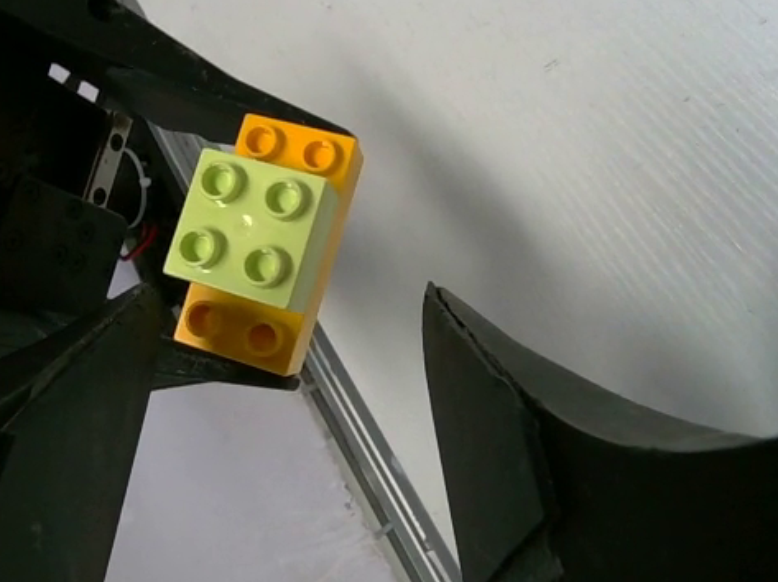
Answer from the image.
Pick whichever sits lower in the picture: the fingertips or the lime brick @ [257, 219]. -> the fingertips
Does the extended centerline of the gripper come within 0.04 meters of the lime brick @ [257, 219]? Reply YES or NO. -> YES
